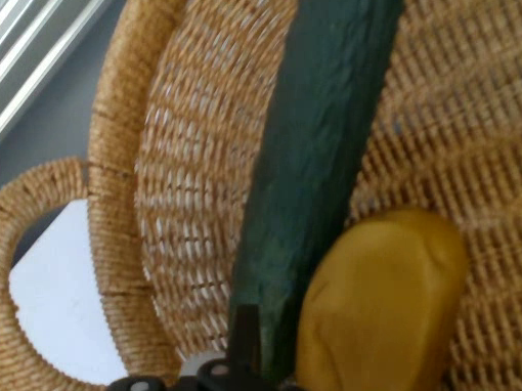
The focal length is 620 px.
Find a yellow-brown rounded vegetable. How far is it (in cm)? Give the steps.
Position in the image: (382, 308)
Edge pixels: (305, 295), (454, 331)
Apparent span = √((454 - 305)² + (331 - 295)²) = 153 px
True span ≈ 5.3 cm
Distance from the camera = focal length × true span / apparent span = 620 × 5.3 / 153 = 21.5 cm
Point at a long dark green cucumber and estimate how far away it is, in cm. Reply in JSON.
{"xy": [320, 143], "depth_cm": 22.0}
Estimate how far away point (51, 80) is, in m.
0.454
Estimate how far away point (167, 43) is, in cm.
26.4
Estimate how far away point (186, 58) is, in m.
0.273
